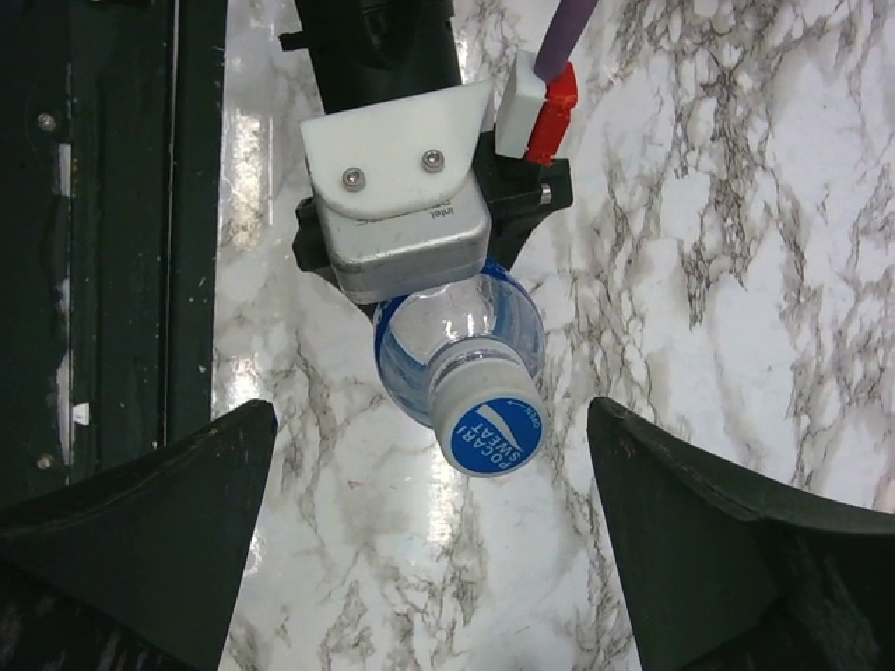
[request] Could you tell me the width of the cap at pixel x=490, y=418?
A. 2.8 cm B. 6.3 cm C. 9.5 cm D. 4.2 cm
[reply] A. 2.8 cm
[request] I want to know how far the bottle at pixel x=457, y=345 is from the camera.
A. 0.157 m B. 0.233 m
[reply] A. 0.157 m
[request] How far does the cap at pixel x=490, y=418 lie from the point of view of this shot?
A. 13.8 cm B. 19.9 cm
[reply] A. 13.8 cm
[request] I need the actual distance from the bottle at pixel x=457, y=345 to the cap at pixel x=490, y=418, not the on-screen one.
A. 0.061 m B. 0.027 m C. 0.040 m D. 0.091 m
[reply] B. 0.027 m
